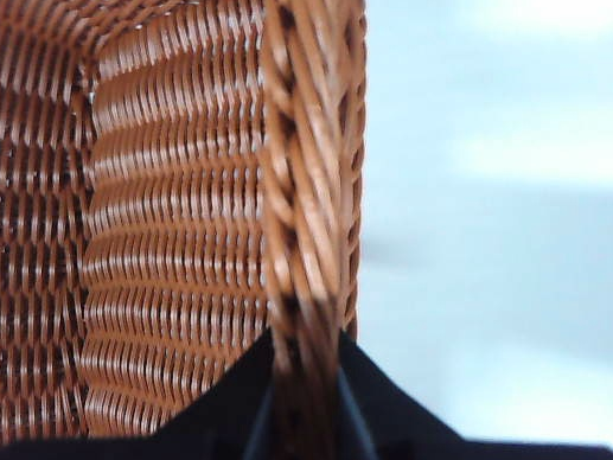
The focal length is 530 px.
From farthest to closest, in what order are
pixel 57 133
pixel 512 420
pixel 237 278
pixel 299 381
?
pixel 57 133 > pixel 512 420 > pixel 237 278 > pixel 299 381

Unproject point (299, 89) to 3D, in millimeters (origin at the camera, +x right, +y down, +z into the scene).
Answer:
(-1, -29, 109)

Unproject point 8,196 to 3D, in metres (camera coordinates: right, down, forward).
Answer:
(-0.133, -0.015, 0.240)

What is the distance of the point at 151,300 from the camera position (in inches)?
9.00

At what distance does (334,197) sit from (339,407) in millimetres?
41

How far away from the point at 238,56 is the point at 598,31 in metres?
0.15

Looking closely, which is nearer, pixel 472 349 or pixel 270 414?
pixel 270 414

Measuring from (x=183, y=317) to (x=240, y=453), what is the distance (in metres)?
0.14

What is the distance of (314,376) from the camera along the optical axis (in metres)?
0.10

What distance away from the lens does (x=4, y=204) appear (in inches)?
9.38

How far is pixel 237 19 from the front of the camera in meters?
0.21

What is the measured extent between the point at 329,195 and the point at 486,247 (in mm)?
149

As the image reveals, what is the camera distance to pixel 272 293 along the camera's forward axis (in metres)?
0.11

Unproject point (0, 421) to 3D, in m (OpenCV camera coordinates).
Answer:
(-0.132, 0.083, 0.230)

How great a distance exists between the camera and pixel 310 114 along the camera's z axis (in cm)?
10.8

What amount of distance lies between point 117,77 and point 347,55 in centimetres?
16.2

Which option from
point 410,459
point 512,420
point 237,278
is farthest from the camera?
point 512,420

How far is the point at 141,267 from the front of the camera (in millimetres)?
233

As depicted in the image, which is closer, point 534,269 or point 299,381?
point 299,381

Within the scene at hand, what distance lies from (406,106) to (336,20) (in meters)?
0.15

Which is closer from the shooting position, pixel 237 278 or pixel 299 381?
pixel 299 381

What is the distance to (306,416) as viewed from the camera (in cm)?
10.4

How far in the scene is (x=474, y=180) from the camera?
241mm
